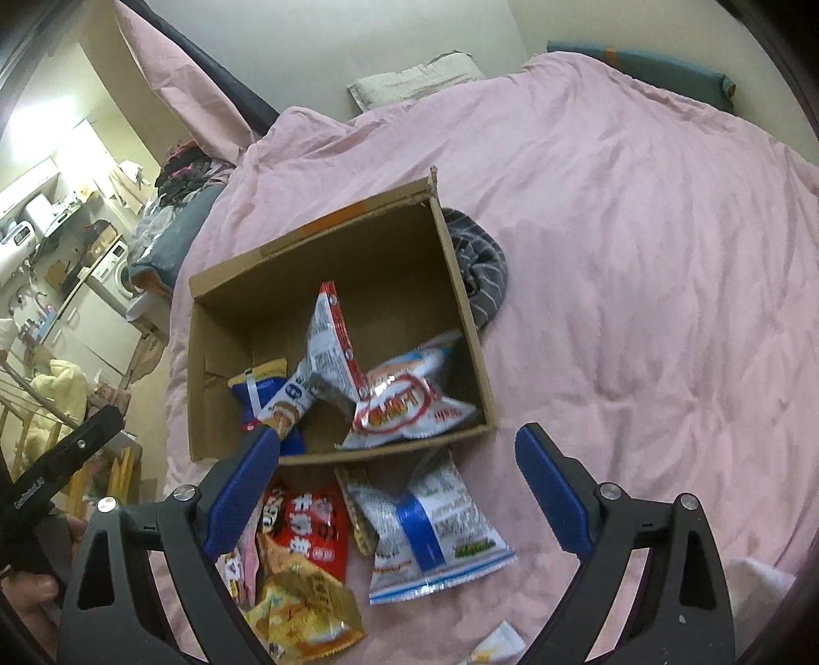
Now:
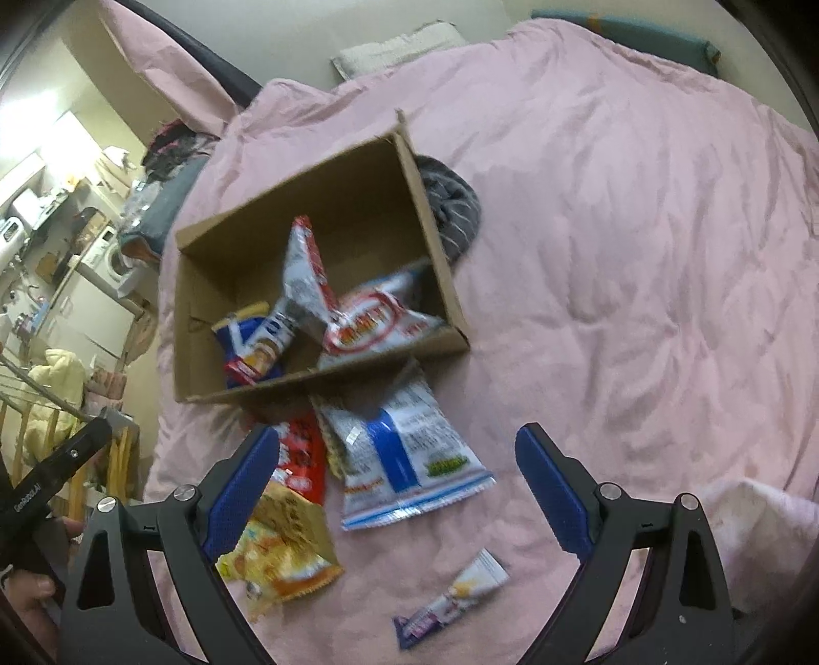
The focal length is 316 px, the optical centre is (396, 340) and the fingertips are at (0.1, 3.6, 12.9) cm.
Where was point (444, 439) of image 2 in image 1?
[472, 525]
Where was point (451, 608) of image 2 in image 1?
out of view
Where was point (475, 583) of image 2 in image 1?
[495, 651]
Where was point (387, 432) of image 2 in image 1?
[418, 519]
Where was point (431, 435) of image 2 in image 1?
[460, 522]
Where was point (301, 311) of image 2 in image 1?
[326, 384]
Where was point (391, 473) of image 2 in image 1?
[420, 556]
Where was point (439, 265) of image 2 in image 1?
[473, 344]
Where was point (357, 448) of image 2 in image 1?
[387, 533]
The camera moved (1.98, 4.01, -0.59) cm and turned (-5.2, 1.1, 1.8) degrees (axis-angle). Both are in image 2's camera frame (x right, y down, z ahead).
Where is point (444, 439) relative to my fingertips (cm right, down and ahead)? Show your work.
Match in image 1: (472, 525)
Lens distortion: too large to triangulate
Estimated depth ≈ 19.6 cm
Right of the camera ≈ 3.1 cm
Down from the camera ≈ 6.4 cm
Offset = (right, down, depth) − fingertips = (3.1, 6.4, 19.6) − (0.1, 3.6, 12.9) = (3.0, 2.8, 6.7) cm
Would closing now pinch that exact spot? no
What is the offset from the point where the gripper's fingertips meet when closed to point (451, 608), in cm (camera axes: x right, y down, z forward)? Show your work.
Match in image 1: out of view, so can't triangulate
Estimated depth ≈ 13.6 cm
Right of the camera ≈ 3.3 cm
Down from the camera ≈ 16.1 cm
Offset = (right, down, depth) − fingertips = (3.3, 16.1, 13.6) − (0.1, 3.6, 12.9) = (3.2, 12.5, 0.7) cm
Would closing now pinch that exact spot? no
